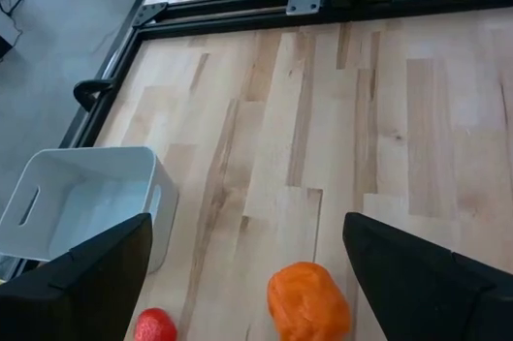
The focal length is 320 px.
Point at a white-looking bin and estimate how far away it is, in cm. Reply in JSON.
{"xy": [85, 187], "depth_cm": 46.4}
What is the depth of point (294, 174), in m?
0.38
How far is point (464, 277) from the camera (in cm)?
6.3
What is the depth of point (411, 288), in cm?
7.5
